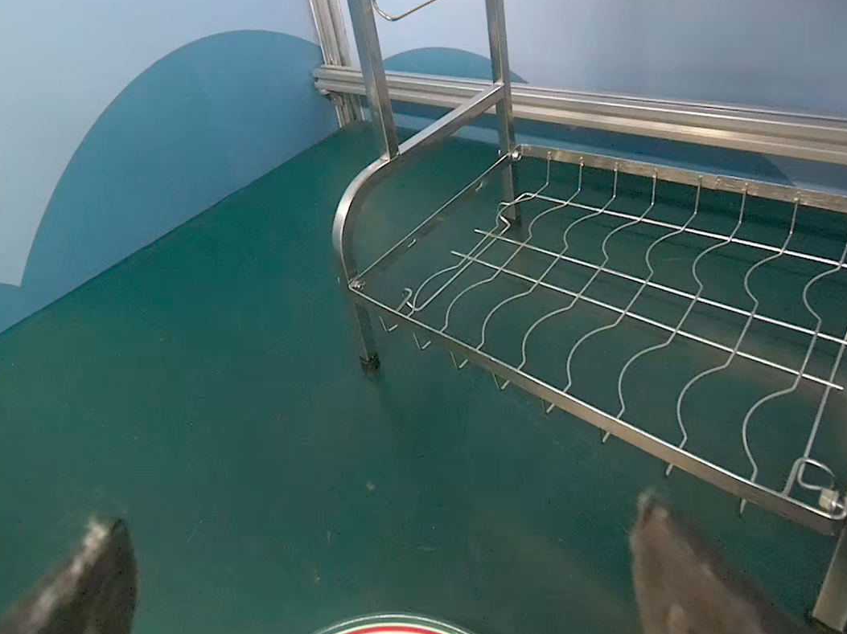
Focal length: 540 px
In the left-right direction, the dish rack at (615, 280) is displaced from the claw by 0.22 metres right.
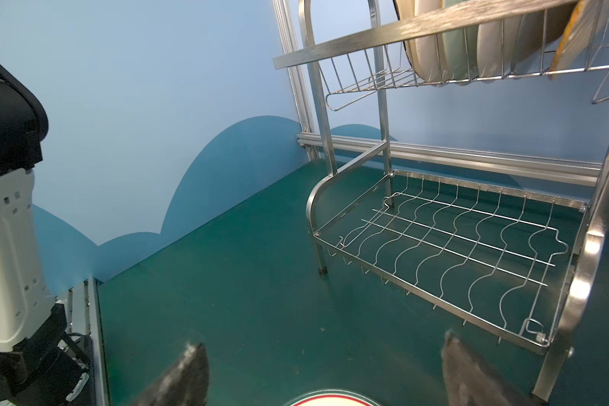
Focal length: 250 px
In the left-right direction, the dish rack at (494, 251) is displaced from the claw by 0.29 metres right.
